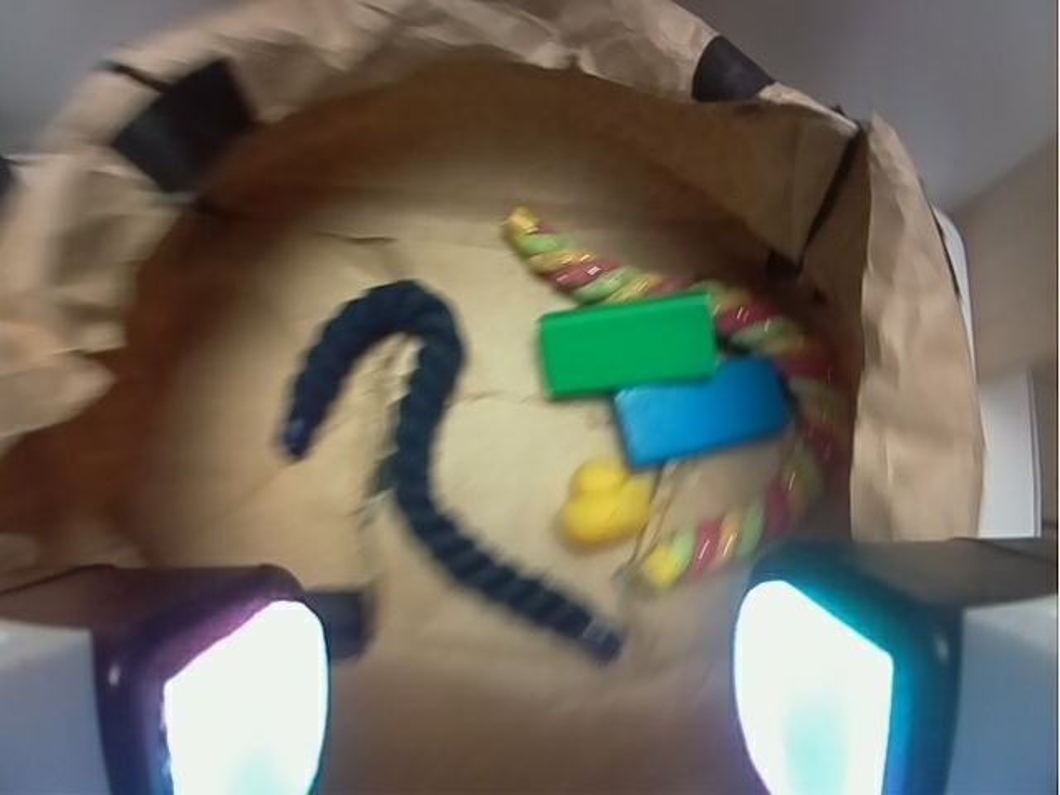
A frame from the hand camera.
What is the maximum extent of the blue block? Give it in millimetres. 69 millimetres
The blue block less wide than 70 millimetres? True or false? true
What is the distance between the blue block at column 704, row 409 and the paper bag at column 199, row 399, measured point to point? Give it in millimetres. 206 millimetres
